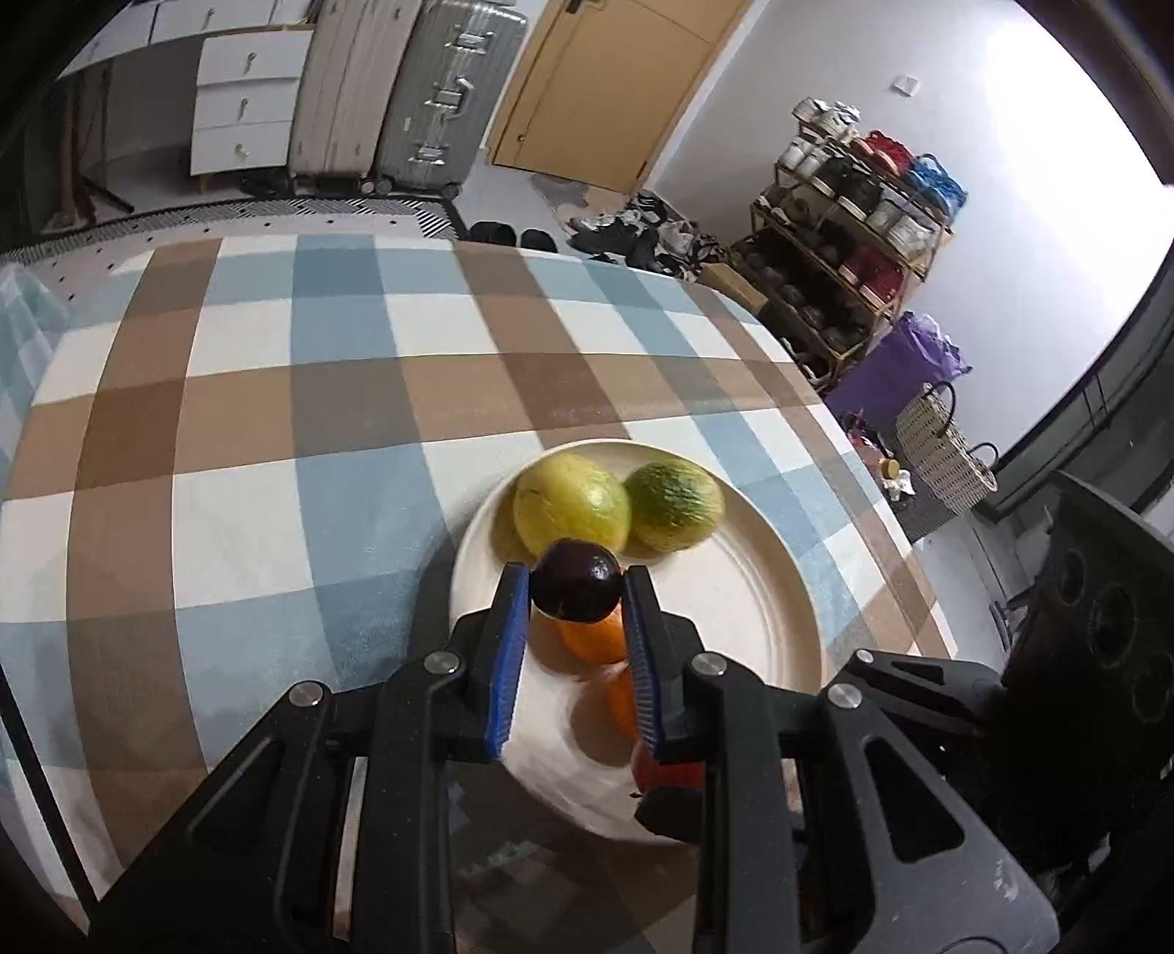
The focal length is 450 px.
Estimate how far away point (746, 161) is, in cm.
173.4
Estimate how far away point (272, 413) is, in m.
0.192
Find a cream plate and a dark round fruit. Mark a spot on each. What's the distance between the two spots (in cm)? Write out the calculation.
Cream plate: pixel (739, 584), depth ≈ 24.4 cm
Dark round fruit: pixel (577, 581), depth ≈ 12.0 cm
Gap in the image plane ≈ 10.3 cm
Depth gap = 24.4 − 12.0 = 12.4 cm
Straight-line distance = √(gap in the image plane² + depth gap²) = √(10.3² + 12.4²) = 16.1 cm
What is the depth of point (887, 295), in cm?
118.5
